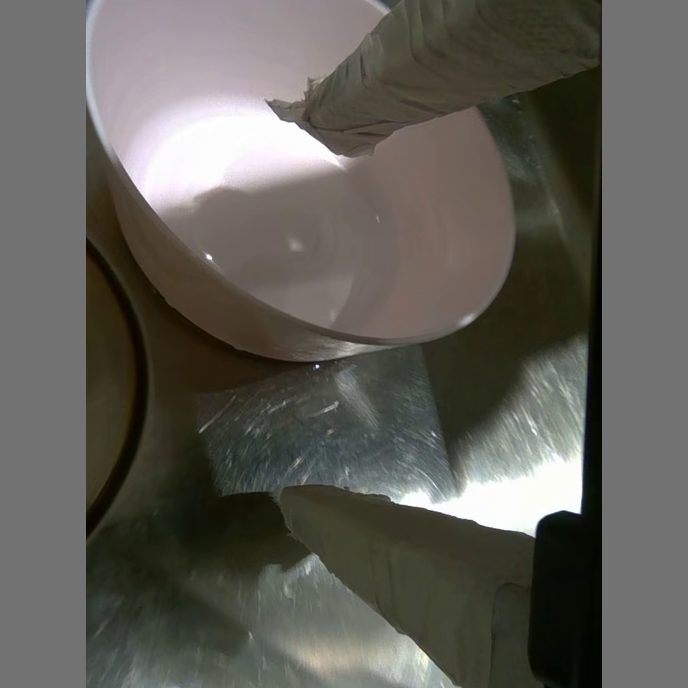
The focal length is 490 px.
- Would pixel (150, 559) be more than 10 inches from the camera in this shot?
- No
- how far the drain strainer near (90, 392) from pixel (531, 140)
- Around 9.2 inches
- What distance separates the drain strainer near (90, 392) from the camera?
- Around 5.0 inches
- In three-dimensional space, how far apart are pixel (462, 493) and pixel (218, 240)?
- Around 4.6 inches
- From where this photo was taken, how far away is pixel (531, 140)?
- Around 9.9 inches
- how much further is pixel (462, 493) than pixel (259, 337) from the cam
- Around 1.1 inches
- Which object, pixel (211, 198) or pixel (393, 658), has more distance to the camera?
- Pixel (211, 198)
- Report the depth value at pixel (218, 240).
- Around 6.2 inches
